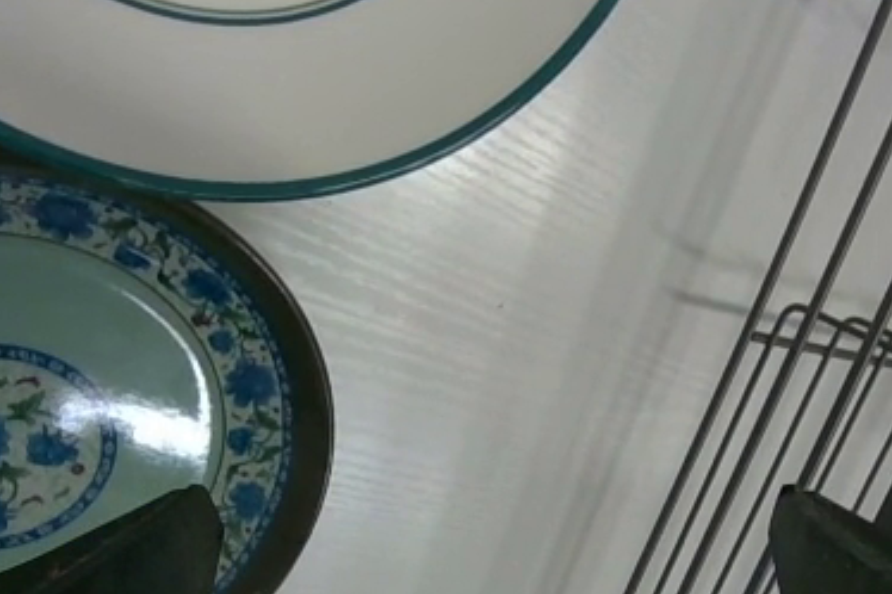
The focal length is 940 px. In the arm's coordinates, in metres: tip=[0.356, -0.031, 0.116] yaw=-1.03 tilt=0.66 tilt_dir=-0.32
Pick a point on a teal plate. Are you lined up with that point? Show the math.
Teal plate: pixel (15, 351)
Spot straight below the gripper: (298, 314)
Offset right in the picture ≈ -0.061 m
Offset up in the picture ≈ -0.001 m
Picture right, in the arm's axes = (cos(yaw), sin(yaw)) = (cos(-1.03), sin(-1.03)) = (0.515, -0.857)
Picture up, in the arm's axes = (-sin(yaw), cos(yaw)) = (0.857, 0.515)
Move = offset right × picture right + offset up × picture up = -0.061 × (0.515, -0.857) + (-0.001) × (0.857, 0.515) = (-0.032, 0.052) m
New position = tip + move = (0.356, -0.031) + (-0.032, 0.052) = (0.324, 0.021) m
Distance to move = √((-0.032)² + 0.052²) = 0.061 m
Lined up (within 0.02 m)? 0.061 ≥ 0.02, so no
